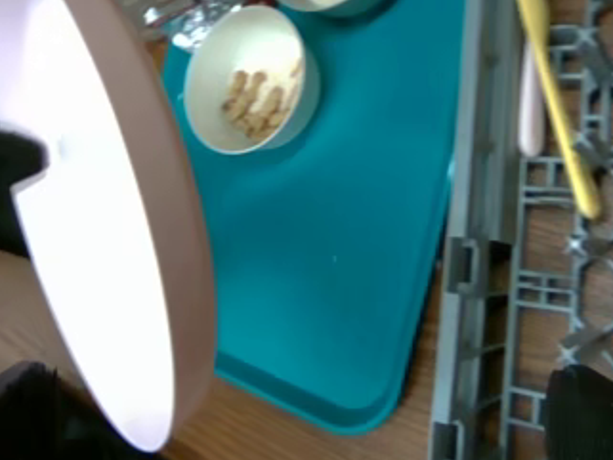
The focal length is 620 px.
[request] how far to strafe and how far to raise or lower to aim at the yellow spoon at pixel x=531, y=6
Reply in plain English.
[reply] Centering the claw on the yellow spoon means moving it 13.3 centimetres right and 0.8 centimetres up.
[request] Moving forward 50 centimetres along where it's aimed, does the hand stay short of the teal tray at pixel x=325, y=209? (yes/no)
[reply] No.
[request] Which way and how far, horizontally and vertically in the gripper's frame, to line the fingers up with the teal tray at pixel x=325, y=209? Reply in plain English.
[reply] In the gripper's frame, pointing the fingers straight at the teal tray at pixel x=325, y=209 calls for a shift of 1.7 centimetres right and 15.8 centimetres down.
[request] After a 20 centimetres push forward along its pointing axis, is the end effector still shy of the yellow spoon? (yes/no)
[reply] Yes.
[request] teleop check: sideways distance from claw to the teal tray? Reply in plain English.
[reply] The arm's lateral step to align the jaws with the teal tray is 1.7 centimetres right.
